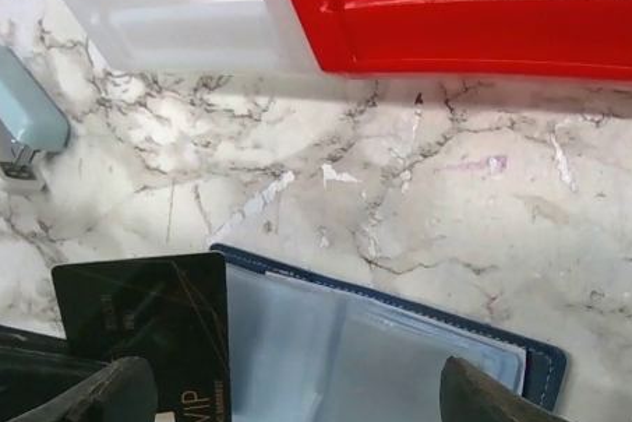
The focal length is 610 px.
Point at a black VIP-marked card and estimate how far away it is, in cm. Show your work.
Location: (141, 306)
Edges: (77, 355), (228, 342)
Size in the image = sqrt((228 - 77)^2 + (355 - 342)^2) = 152 px
Physical size ≈ 5.1 cm
Distance = focal length * physical size / size in the image = 610 * 5.1 / 152 = 20.5 cm
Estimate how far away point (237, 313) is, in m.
0.259
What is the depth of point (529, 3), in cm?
15.2
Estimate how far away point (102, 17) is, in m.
0.252
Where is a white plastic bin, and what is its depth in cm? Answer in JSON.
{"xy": [179, 13], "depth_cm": 22.8}
